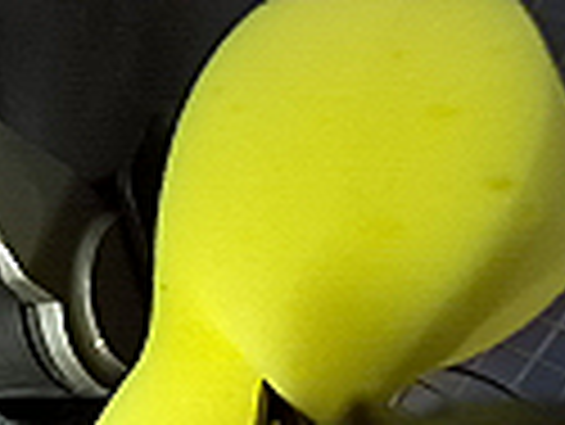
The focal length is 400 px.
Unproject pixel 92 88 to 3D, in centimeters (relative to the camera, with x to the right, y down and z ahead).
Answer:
(-15.9, -10.5, 31.6)

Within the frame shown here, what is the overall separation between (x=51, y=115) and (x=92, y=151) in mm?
57

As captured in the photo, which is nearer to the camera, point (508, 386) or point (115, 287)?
point (115, 287)

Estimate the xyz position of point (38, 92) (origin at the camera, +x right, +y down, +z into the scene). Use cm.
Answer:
(-22.0, -10.9, 33.4)

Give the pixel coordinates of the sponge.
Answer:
(368, 205)

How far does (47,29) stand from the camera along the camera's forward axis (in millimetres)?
330

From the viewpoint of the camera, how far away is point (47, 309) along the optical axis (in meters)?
0.19

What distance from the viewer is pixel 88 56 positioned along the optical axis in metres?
0.32

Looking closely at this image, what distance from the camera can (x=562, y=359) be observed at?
54.7 centimetres

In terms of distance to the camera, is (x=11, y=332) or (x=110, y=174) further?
(x=110, y=174)

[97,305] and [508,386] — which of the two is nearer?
[97,305]

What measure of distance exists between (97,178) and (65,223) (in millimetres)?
126

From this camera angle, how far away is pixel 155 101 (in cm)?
26.6

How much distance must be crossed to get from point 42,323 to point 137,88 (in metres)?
0.19

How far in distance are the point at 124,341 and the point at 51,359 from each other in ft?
0.13

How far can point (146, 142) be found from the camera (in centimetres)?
25.1

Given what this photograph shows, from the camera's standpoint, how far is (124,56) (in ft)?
1.00

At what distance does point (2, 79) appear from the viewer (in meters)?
0.35
